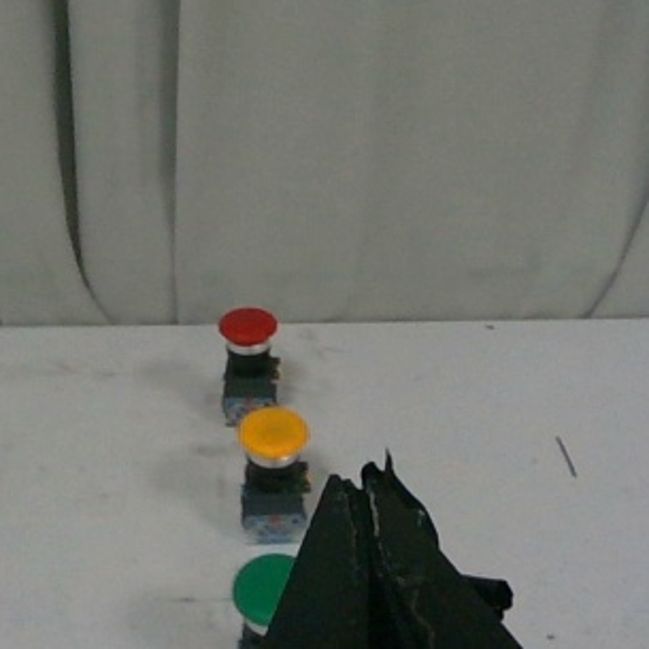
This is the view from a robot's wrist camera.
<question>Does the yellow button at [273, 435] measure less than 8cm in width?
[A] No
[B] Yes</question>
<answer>B</answer>
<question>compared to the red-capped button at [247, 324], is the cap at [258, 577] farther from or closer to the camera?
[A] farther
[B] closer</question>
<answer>B</answer>
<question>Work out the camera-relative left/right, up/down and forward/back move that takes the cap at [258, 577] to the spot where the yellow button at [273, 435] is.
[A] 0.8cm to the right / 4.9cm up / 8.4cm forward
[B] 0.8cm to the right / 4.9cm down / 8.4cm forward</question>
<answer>A</answer>
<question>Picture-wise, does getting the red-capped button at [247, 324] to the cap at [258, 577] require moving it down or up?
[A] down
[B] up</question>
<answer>A</answer>
